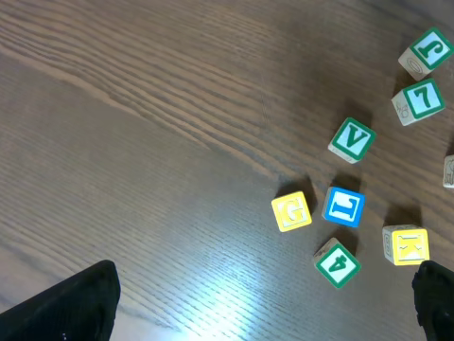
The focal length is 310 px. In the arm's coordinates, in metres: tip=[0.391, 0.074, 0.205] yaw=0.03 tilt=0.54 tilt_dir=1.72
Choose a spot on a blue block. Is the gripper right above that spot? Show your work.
Blue block: pixel (343, 205)
Spot straight below the gripper: (275, 224)
Gap right in the picture ≈ 0.061 m
Gap up in the picture ≈ 0.018 m
Picture right, in the arm's axes = (cos(yaw), sin(yaw)) = (cos(0.03), sin(0.03)) = (1.000, 0.030)
Picture up, in the arm's axes = (-sin(yaw), cos(yaw)) = (-0.030, 1.000)
Move = gap right × picture right + gap up × picture up = 0.061 × (1.000, 0.030) + 0.018 × (-0.030, 1.000) = (0.060, 0.020) m
New position = tip + move = (0.391, 0.074) + (0.060, 0.020) = (0.451, 0.094) m
Distance to move = √(0.060² + 0.020²) = 0.063 m
Lined up (within 0.02 m)? 0.063 ≥ 0.02, so no
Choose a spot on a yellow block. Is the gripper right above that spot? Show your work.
Yellow block: pixel (289, 205)
Spot straight below the gripper: (275, 224)
Gap right in the picture ≈ 0.013 m
Gap up in the picture ≈ 0.017 m
Picture right, in the arm's axes = (cos(yaw), sin(yaw)) = (cos(0.03), sin(0.03)) = (1.000, 0.030)
Picture up, in the arm's axes = (-sin(yaw), cos(yaw)) = (-0.030, 1.000)
Move = gap right × picture right + gap up × picture up = 0.013 × (1.000, 0.030) + 0.017 × (-0.030, 1.000) = (0.012, 0.017) m
New position = tip + move = (0.391, 0.074) + (0.012, 0.017) = (0.403, 0.091) m
Distance to move = √(0.012² + 0.017²) = 0.021 m
Lined up (within 0.02 m)? 0.021 ≥ 0.02, so no
